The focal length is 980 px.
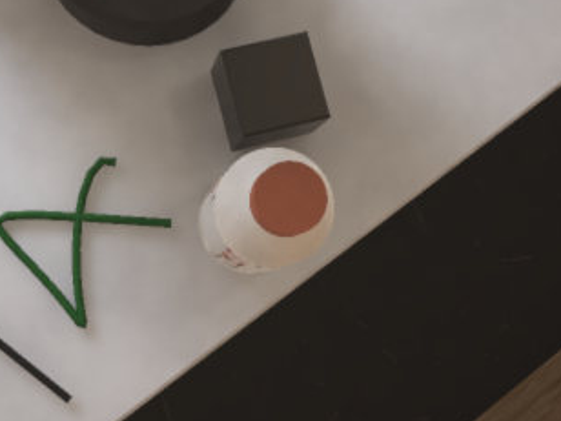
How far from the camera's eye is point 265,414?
3.597ft

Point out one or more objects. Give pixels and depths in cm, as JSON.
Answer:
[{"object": "block", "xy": [268, 92], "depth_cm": 46.8}]

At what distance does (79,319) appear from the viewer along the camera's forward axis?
0.479m

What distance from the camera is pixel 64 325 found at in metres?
0.482

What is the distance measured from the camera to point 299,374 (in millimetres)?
1108

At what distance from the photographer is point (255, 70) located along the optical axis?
18.41 inches
